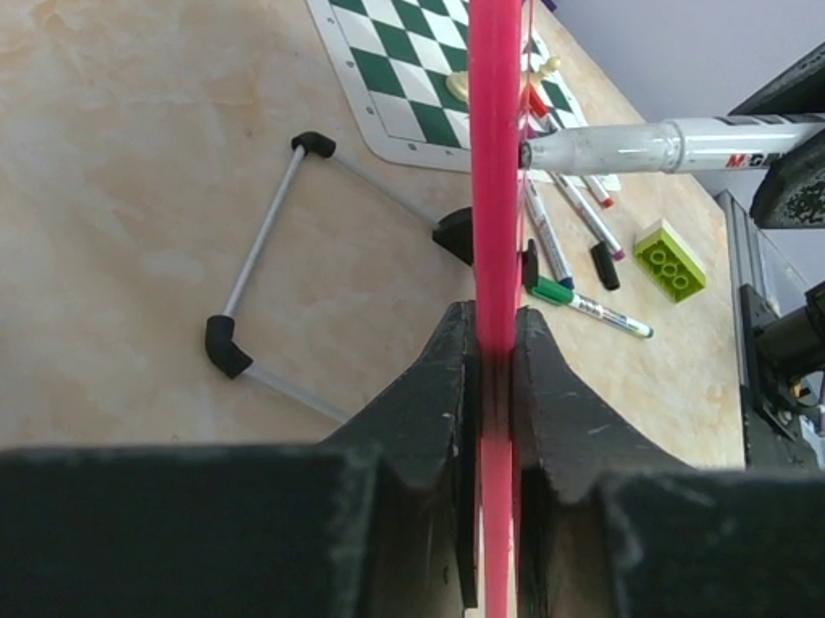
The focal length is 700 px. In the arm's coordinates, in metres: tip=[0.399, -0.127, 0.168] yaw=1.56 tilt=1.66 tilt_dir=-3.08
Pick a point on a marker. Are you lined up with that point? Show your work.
Marker: at (546, 291)
Where the gripper would land, going straight down: (194, 548)
Error right in the image ~ 0.175 m
Error up in the image ~ 0.215 m
Image right, in the arm's axes = (cos(yaw), sin(yaw)) = (cos(1.56), sin(1.56)) = (0.011, 1.000)
Image up, in the arm's axes = (-sin(yaw), cos(yaw)) = (-1.000, 0.011)
Move = error right * image right + error up * image up = 0.175 * (0.011, 1.000) + 0.215 * (-1.000, 0.011) = (-0.213, 0.177) m
New position = tip + move = (0.399, -0.127) + (-0.213, 0.177) = (0.186, 0.050) m
Distance to move = sqrt((-0.213)**2 + 0.177**2) = 0.277 m
Lined up (within 0.02 m)? 0.277 >= 0.02, so no
